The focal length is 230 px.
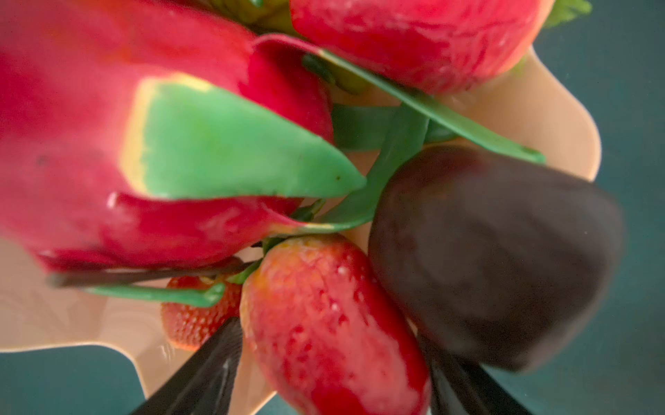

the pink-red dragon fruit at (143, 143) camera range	49 millimeters
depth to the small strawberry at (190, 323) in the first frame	94 millimeters
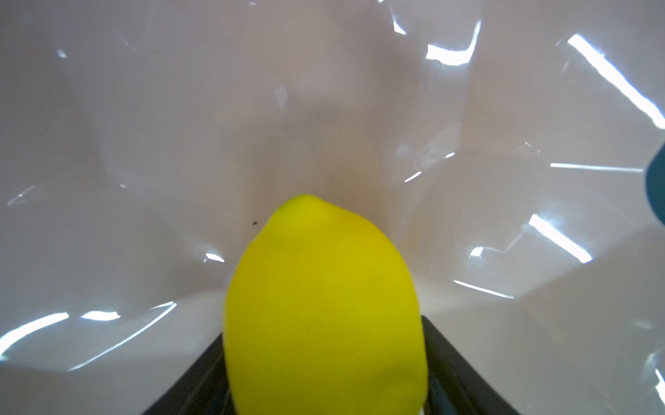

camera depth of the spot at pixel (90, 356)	86 millimeters
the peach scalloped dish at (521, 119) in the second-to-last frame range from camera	88 millimeters
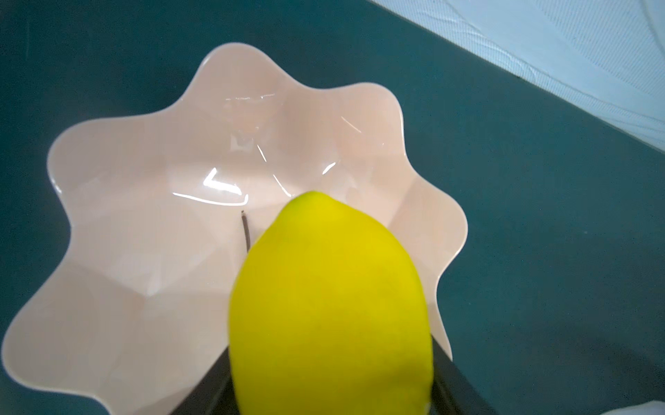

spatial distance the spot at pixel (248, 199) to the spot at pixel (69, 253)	102 millimeters
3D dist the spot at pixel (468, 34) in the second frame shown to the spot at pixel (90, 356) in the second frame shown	165 millimeters
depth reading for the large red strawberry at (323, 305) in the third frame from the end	75 millimeters
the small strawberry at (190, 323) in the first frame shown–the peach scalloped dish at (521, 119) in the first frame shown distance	149 millimeters
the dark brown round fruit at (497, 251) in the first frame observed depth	53 millimeters
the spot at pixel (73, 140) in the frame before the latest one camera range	71 millimeters
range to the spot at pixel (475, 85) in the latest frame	252 millimeters
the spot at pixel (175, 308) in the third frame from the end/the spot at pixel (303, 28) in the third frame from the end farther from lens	the spot at pixel (175, 308) in the third frame from the end
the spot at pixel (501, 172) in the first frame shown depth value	57 millimeters
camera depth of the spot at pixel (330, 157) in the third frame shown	183 millimeters
